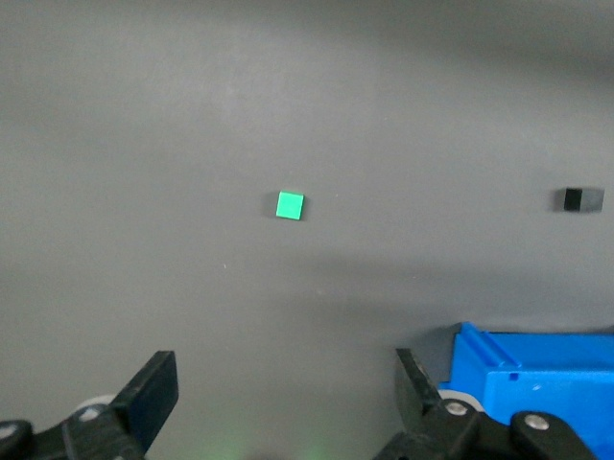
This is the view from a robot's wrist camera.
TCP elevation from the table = 43.3 cm
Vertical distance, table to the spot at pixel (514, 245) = 0.0 cm
